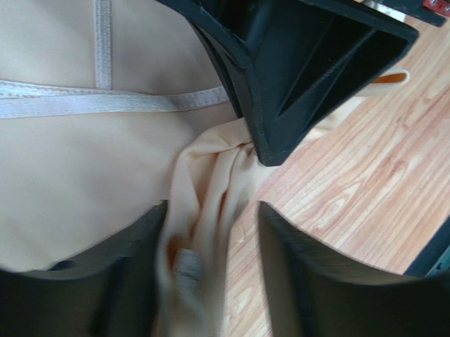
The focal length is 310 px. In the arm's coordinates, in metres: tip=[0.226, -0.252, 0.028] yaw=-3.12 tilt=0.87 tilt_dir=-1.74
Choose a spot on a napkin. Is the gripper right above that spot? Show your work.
Napkin: pixel (37, 176)
Going straight down, the gripper lands at: (213, 210)
Error right in the picture ≈ -0.085 m
Error up in the picture ≈ 0.015 m
Picture right, in the arm's axes = (cos(yaw), sin(yaw)) = (cos(-3.12), sin(-3.12)) = (-1.000, -0.022)
Picture up, in the arm's axes = (-sin(yaw), cos(yaw)) = (0.022, -1.000)
Move = error right × picture right + error up × picture up = -0.085 × (-1.000, -0.022) + 0.015 × (0.022, -1.000) = (0.085, -0.013) m
Target = tip + move = (0.226, -0.252) + (0.085, -0.013) = (0.311, -0.265) m
Distance to move = √(0.085² + (-0.013)²) = 0.086 m
Lined up (within 0.02 m)? 0.086 ≥ 0.02, so no
